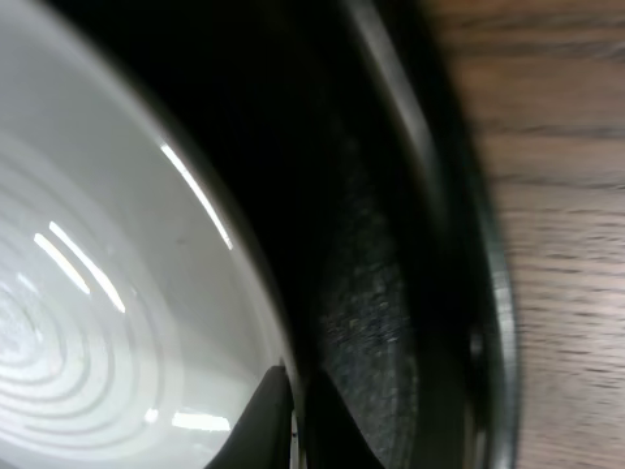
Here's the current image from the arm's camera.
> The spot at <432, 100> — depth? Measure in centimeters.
7.0 centimeters
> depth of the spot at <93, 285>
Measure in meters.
0.102 meters
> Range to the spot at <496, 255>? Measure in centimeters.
7.9 centimeters
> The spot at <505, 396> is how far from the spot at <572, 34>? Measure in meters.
0.071 meters
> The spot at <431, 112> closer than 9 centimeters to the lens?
Yes
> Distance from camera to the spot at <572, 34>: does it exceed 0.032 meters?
Yes
